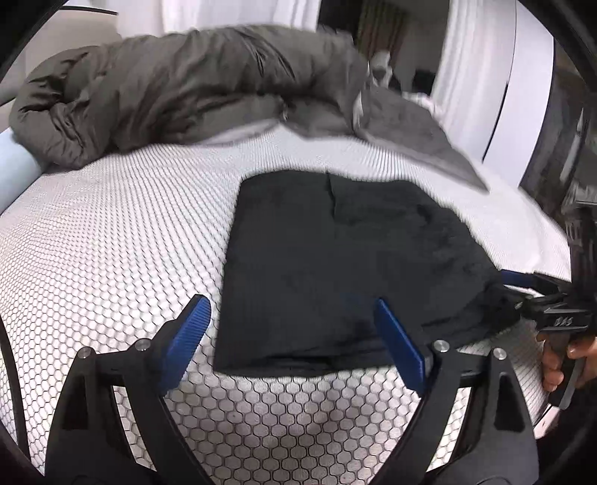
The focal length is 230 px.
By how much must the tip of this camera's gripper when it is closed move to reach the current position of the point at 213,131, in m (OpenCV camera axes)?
(-0.204, -0.305, 0.389)

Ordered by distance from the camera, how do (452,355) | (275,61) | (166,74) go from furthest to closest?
(275,61)
(166,74)
(452,355)

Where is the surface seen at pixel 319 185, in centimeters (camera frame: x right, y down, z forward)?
(3.4, -6.8, 29.9)

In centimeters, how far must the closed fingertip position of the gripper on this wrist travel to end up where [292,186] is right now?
19.2

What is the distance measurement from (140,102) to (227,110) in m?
0.237

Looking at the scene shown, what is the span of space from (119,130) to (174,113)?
15.1cm

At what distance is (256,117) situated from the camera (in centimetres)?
58.1

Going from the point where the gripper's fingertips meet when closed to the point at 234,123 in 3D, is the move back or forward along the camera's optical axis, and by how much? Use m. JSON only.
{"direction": "forward", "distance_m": 0.413}

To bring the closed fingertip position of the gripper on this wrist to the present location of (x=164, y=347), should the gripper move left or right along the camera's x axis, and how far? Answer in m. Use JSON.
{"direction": "left", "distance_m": 0.048}

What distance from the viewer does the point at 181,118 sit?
1.512ft

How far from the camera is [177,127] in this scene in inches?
18.57

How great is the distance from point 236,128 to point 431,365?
0.624 m

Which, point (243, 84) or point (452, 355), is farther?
point (243, 84)

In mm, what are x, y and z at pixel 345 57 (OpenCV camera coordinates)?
(167, -584, 566)

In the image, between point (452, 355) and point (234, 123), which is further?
point (234, 123)

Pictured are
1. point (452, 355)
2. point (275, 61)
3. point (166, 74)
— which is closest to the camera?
point (452, 355)

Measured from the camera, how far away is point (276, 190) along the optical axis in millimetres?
287

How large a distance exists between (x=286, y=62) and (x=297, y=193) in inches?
21.89

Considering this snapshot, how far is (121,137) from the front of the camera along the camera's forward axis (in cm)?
41.2

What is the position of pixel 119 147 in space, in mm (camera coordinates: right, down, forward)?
(-444, -227, 427)

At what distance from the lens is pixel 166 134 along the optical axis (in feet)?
1.548

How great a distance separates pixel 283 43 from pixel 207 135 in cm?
40.8

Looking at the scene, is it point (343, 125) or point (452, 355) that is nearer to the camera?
point (452, 355)

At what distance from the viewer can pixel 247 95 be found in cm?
56.1

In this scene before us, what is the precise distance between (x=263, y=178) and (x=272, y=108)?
43.7 cm

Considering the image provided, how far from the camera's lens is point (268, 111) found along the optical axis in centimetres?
60.7

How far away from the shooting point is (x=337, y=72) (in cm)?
58.0
